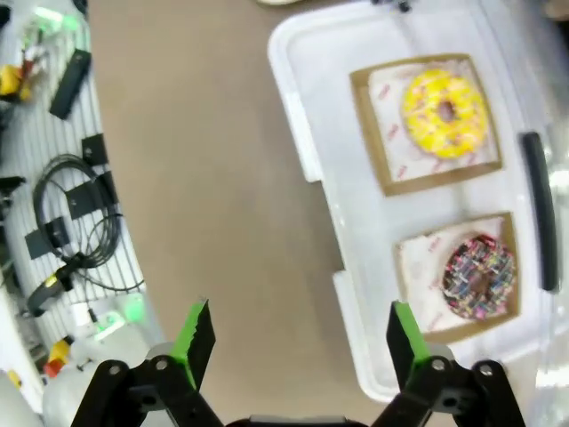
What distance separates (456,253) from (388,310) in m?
0.099

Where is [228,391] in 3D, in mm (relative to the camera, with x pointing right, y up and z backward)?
(-80, -237, -403)

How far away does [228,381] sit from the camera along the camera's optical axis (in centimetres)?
40.0

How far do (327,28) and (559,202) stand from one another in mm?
345

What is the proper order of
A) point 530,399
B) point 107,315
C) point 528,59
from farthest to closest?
point 107,315
point 530,399
point 528,59

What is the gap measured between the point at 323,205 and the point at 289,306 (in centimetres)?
12.5

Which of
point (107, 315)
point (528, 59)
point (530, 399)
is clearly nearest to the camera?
point (528, 59)

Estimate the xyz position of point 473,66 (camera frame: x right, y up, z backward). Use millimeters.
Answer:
(200, 164, -278)

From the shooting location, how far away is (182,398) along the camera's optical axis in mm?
80

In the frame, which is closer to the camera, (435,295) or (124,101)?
(435,295)

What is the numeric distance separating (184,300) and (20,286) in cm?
59.3

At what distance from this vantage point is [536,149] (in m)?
0.133

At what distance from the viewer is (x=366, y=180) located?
33.5 centimetres

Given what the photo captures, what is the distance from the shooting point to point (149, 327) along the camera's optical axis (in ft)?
1.862

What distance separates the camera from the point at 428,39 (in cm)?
30.4

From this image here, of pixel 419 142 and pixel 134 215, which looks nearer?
pixel 419 142

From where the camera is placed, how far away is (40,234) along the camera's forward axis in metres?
0.562

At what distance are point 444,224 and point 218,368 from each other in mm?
336

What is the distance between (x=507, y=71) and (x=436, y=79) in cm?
11.8

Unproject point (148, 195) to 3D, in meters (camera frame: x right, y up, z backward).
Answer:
(-0.170, 0.032, -0.379)

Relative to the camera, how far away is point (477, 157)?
30.5 centimetres

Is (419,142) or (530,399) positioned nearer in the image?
(419,142)

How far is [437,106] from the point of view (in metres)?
0.289
